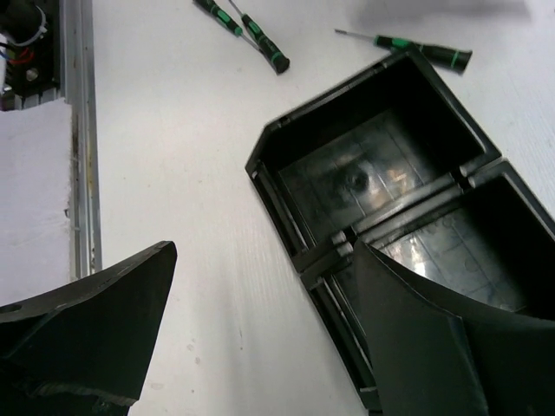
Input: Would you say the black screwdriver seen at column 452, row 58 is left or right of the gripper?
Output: right
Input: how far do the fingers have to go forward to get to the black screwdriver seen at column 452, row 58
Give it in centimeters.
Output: 25.2
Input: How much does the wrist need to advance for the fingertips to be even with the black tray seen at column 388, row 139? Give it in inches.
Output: 7.7
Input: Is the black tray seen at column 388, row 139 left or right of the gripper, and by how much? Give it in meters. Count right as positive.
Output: 0.117
